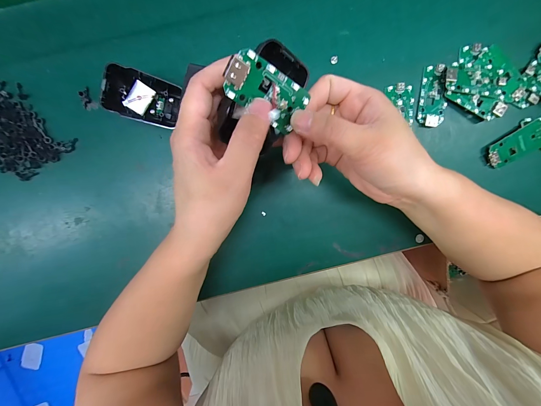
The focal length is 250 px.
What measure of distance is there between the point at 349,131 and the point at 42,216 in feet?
1.07

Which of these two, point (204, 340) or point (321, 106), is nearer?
point (321, 106)

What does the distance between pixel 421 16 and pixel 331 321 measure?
323 mm

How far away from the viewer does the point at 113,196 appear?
0.28 metres

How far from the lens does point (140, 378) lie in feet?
0.71

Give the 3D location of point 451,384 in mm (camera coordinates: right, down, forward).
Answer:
(109, 109, 147)

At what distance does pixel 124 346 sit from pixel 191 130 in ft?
0.65

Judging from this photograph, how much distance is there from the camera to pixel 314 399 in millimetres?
168

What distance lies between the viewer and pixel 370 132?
16.4 cm

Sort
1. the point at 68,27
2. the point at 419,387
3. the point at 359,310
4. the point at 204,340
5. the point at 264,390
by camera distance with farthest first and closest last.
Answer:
the point at 204,340 > the point at 68,27 > the point at 359,310 > the point at 264,390 > the point at 419,387

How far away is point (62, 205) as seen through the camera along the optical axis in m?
0.27

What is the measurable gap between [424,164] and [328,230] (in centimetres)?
13.1

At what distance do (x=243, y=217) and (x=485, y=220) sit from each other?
8.73 inches

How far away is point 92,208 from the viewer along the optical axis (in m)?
0.27

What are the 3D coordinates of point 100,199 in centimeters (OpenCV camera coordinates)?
(-19.0, -0.4, 27.5)

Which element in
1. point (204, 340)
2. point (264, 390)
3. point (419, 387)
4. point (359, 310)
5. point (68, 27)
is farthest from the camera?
point (204, 340)

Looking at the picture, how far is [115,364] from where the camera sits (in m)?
0.22

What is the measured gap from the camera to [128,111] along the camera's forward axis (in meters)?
0.24

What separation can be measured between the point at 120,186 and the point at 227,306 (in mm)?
193

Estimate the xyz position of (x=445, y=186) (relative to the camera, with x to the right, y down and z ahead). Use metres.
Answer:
(0.131, -0.012, 0.183)

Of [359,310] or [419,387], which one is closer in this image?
[419,387]

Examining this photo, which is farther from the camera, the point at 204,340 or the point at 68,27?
the point at 204,340

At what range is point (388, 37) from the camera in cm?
26.3
